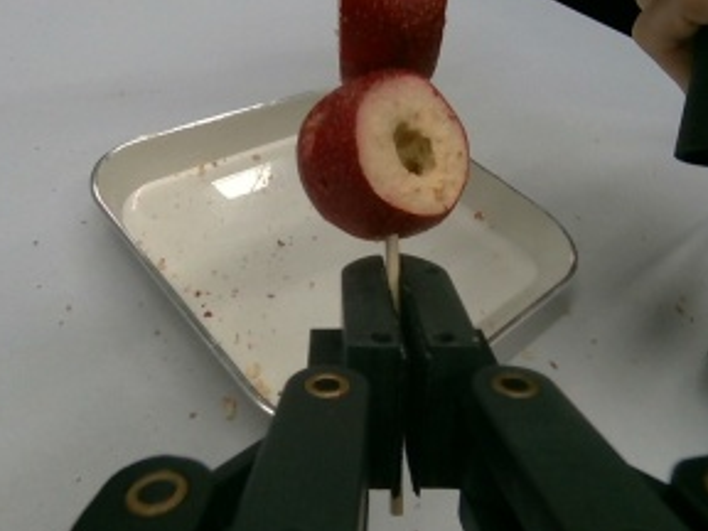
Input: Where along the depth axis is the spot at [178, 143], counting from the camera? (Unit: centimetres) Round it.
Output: Approx. 22 centimetres.
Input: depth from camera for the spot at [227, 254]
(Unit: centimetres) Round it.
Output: Approx. 20 centimetres.
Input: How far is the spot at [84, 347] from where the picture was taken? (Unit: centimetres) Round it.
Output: Approx. 16 centimetres.
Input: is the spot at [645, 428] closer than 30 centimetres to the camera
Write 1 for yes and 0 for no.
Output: 1
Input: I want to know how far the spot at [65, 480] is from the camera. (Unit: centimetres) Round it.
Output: Approx. 13 centimetres.
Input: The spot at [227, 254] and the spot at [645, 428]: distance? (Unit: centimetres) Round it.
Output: Approx. 16 centimetres.
